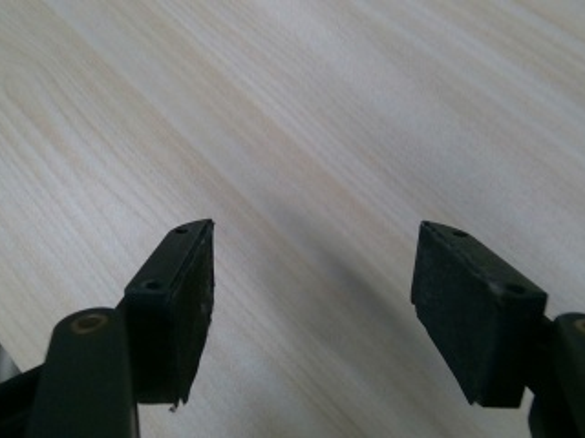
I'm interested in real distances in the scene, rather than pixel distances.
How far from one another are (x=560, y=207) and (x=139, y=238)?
149 mm

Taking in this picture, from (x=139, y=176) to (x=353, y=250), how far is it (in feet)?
0.283

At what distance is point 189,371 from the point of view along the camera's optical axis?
3.01 inches

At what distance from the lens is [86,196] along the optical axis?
15.3 centimetres

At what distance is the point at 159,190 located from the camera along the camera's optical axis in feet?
0.494

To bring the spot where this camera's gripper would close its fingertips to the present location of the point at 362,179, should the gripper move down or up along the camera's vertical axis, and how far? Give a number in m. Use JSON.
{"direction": "up", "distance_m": 0.020}

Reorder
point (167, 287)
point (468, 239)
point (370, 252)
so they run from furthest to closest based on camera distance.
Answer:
point (370, 252), point (468, 239), point (167, 287)

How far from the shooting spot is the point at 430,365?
13.4 centimetres

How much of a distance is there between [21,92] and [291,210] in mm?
126

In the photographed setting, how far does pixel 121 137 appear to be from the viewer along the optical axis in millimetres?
155

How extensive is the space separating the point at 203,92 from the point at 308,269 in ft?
0.260

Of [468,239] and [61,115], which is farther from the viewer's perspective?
[61,115]

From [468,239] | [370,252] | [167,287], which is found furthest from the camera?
[370,252]

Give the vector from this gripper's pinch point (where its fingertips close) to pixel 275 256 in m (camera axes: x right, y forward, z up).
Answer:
(-0.010, 0.031, -0.007)

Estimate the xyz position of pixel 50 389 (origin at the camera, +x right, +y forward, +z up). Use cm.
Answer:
(-3.2, 5.0, -2.2)

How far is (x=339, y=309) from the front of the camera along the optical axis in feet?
0.457

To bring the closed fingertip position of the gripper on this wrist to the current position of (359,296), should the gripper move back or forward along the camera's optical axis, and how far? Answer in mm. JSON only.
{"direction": "forward", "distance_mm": 26}

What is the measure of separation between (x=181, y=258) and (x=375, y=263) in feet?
0.260

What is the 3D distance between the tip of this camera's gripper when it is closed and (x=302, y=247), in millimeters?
30

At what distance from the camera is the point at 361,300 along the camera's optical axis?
139 mm

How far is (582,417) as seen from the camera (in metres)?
0.052

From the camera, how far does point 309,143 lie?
0.147 meters

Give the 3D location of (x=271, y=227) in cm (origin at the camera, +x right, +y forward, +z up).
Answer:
(-0.8, 14.5, -0.3)

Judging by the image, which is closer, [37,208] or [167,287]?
[167,287]

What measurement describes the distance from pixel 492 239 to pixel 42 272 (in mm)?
167

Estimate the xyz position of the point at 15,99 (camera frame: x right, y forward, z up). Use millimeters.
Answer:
(-117, 162, 51)
